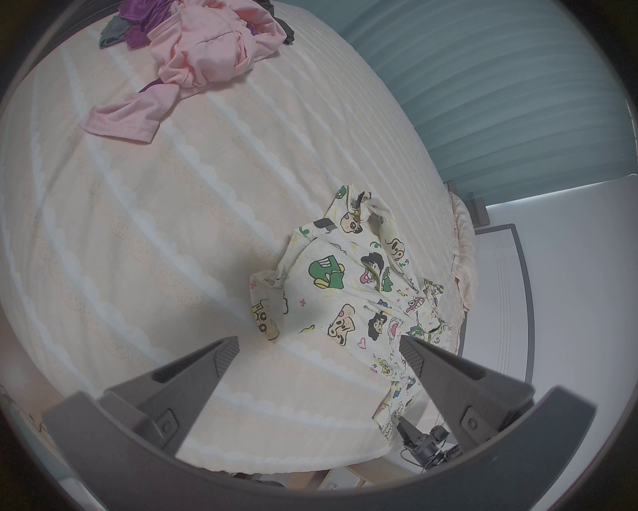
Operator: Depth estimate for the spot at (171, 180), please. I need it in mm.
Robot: The camera is 123 mm from the spot at (171, 180).
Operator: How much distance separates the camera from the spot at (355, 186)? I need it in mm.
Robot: Its depth is about 287 mm.
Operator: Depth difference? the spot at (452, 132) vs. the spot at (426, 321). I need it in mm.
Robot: 514 mm more distance.
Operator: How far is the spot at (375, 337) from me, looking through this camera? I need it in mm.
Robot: Maybe 262 mm.
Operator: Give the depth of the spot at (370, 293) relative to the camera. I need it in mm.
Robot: Its depth is about 249 mm.
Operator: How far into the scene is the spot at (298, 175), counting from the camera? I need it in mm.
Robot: The depth is 218 mm.
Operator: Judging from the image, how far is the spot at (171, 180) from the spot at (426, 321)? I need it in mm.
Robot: roughly 525 mm
